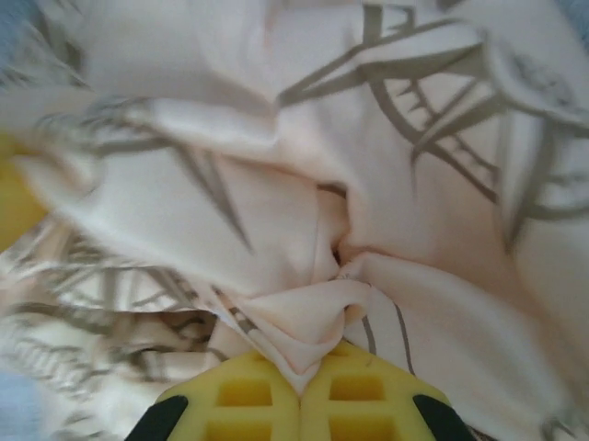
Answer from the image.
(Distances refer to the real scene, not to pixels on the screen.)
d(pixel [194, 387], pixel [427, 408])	42 millimeters
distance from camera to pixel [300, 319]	80 millimeters
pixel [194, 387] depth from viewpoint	67 millimeters
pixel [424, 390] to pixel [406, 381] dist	4 millimeters
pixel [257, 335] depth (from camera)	80 millimeters
